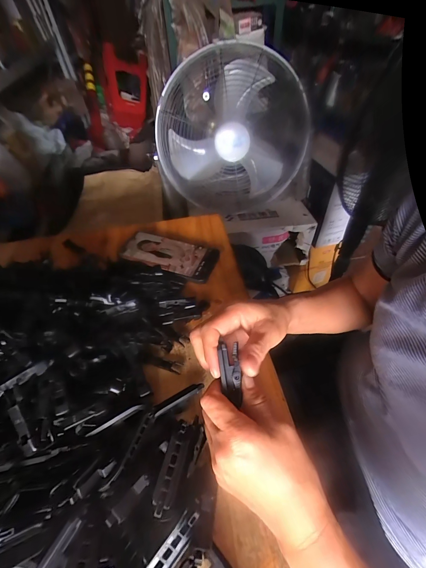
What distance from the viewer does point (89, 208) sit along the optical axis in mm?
1170

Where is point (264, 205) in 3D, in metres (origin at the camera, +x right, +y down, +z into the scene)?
(0.178, -0.272, 0.922)

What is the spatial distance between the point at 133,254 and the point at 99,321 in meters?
0.163

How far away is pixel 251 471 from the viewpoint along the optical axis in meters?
0.191

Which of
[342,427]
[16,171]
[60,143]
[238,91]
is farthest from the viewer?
[60,143]

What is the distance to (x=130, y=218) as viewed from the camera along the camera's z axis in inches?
42.53

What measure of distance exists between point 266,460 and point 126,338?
201 millimetres

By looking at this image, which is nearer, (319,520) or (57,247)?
(319,520)

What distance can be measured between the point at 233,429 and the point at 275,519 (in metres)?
0.064

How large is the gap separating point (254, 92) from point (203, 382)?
2.389 feet

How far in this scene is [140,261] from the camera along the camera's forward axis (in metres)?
0.440

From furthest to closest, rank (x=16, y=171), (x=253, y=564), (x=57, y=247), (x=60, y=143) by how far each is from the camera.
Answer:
(x=60, y=143), (x=16, y=171), (x=57, y=247), (x=253, y=564)

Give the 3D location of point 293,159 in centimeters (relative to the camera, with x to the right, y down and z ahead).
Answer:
(25.1, -38.5, 82.1)

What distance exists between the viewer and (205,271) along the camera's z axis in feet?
1.399

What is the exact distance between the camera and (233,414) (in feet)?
0.679

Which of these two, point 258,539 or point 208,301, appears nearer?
point 258,539

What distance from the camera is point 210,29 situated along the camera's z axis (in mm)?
607

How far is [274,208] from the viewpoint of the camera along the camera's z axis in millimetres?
950

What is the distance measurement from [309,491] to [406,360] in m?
0.139

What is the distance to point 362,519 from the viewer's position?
32.4cm

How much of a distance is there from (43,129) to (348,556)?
219.5cm

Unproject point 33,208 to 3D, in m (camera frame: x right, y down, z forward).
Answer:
(-0.770, -0.325, 1.139)

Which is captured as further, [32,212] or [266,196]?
[32,212]
